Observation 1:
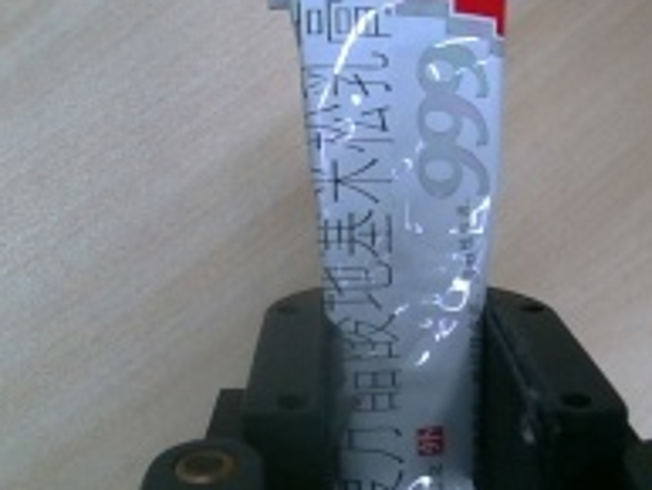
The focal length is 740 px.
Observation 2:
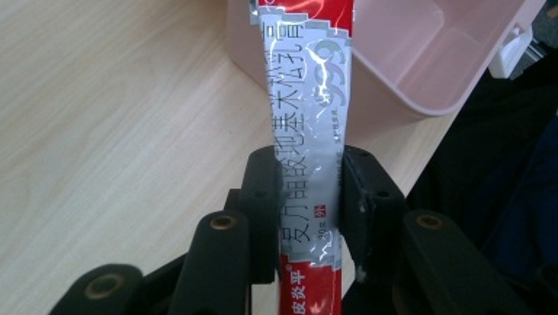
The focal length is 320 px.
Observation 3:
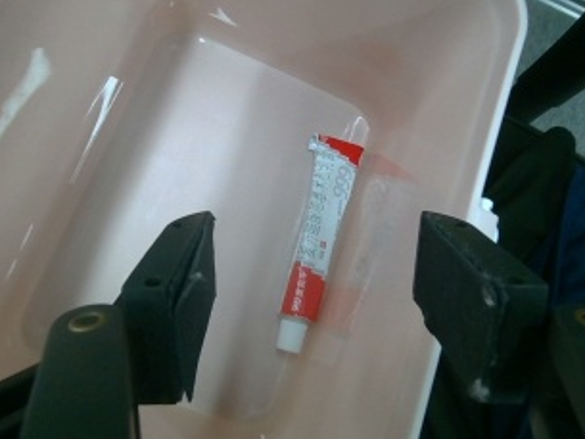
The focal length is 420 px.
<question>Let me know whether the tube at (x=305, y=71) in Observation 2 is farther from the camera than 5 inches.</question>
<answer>No</answer>
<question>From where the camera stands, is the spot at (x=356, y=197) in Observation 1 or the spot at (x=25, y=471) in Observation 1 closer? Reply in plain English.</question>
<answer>The spot at (x=356, y=197) in Observation 1, by the look of it.</answer>
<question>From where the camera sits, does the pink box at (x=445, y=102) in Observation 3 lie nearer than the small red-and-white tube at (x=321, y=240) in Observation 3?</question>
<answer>Yes</answer>
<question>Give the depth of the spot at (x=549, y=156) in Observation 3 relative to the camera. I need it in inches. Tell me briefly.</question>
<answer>About 13.5 inches.</answer>
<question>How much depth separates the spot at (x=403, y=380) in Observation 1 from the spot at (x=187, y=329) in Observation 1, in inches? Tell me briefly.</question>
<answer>Estimated 2.1 inches.</answer>
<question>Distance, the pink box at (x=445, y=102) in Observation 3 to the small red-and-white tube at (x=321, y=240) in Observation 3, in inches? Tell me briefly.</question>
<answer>About 4.1 inches, straight-line.</answer>
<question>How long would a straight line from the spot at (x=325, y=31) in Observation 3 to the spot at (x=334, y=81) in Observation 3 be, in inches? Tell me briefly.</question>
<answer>Straight line: 1.5 inches.</answer>
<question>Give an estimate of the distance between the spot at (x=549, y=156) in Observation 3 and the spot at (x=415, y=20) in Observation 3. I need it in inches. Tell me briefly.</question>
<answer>Somewhere around 8.8 inches.</answer>
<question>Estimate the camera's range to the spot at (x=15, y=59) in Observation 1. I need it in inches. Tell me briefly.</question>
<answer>About 5.7 inches from the camera.</answer>
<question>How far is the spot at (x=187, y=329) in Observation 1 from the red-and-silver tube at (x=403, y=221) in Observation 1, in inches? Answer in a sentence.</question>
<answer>It's about 2.7 inches.</answer>
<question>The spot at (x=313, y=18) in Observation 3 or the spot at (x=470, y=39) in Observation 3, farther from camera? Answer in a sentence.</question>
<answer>The spot at (x=313, y=18) in Observation 3 is farther.</answer>
